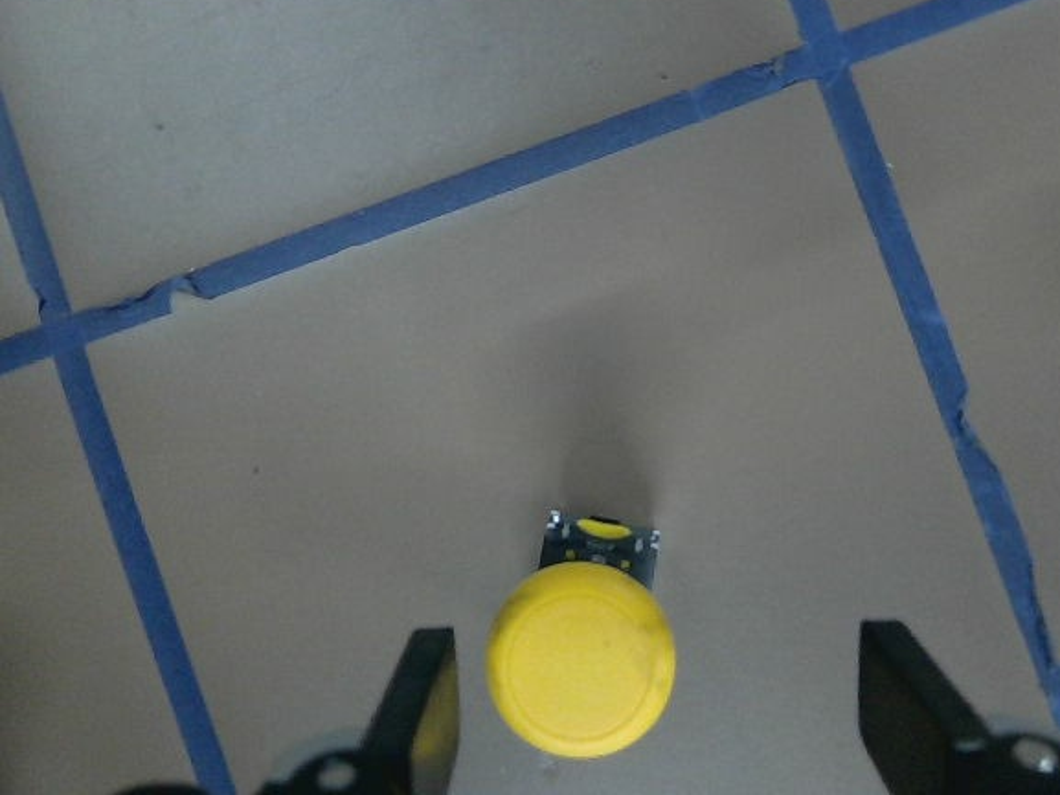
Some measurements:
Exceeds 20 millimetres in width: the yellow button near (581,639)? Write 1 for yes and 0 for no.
1
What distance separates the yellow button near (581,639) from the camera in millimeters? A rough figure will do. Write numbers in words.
one hundred sixty-nine millimetres
